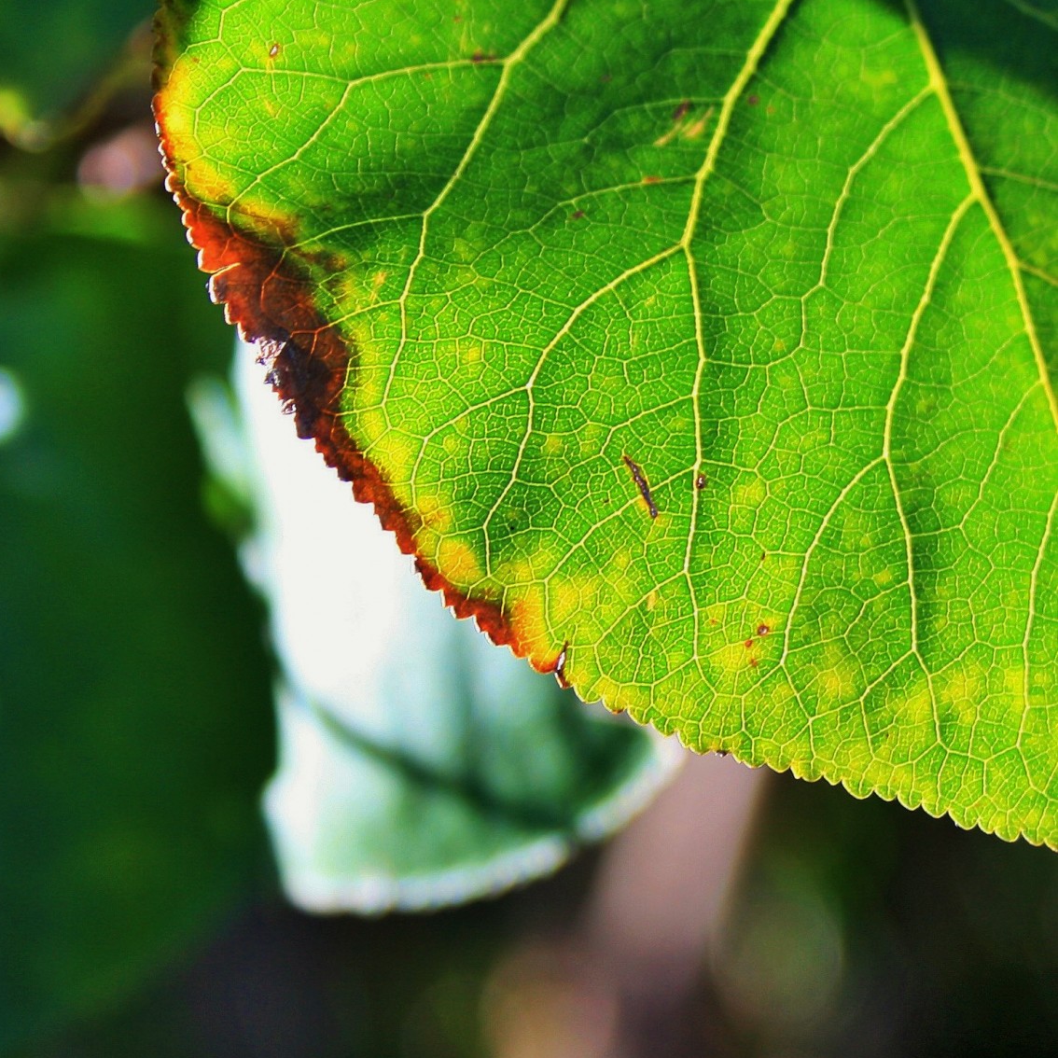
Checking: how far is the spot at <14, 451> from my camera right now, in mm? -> 162mm.
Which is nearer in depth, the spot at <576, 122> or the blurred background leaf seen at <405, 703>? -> The spot at <576, 122> is in front.
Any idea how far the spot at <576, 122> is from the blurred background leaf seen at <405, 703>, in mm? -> Estimated: 57mm.
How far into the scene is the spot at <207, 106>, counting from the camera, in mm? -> Roughly 101mm.
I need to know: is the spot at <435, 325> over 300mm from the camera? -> No
